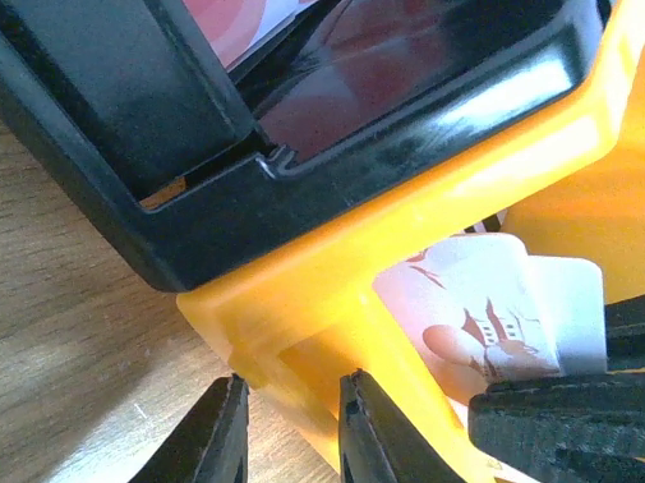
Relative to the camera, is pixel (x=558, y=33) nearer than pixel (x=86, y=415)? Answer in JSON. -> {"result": true}
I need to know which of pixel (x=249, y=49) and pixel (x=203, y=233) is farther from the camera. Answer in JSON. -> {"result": "pixel (x=249, y=49)"}
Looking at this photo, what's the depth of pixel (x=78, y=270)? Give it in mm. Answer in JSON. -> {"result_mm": 93}
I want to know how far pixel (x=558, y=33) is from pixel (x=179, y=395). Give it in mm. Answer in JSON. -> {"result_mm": 97}
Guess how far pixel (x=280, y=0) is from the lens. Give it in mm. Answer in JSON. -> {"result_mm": 113}
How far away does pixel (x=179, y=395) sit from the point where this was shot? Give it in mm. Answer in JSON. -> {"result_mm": 109}
